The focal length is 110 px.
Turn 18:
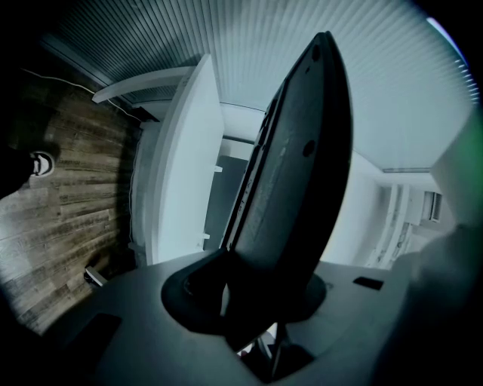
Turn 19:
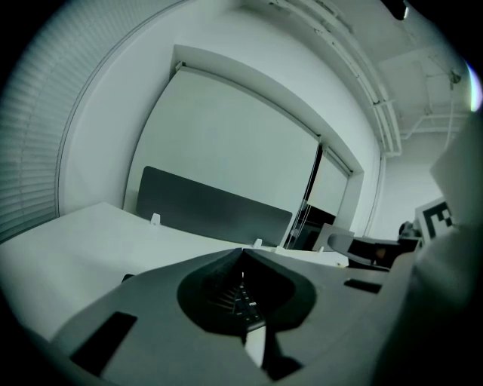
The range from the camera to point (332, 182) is 1.08 m.
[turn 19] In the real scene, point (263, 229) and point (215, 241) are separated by 0.26 m, point to point.
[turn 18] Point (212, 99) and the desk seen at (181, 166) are 0.37 m apart.
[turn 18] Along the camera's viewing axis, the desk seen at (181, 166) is 0.35 m out.
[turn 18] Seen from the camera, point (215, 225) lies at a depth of 0.84 m.
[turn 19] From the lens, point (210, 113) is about 0.60 m away.
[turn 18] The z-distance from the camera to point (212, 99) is 0.44 m.
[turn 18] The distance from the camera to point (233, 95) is 0.50 m.
